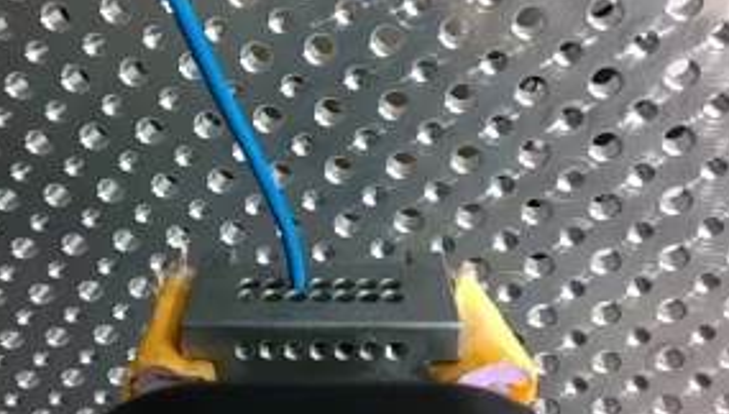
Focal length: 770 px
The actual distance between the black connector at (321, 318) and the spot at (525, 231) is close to 15.0 centimeters.
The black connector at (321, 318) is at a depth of 11.4 centimeters.
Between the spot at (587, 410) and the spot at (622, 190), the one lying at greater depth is the spot at (587, 410).
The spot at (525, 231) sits 25.2 centimeters from the camera.
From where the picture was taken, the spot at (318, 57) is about 23.3 centimeters away.
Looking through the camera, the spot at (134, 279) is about 27.7 centimeters away.
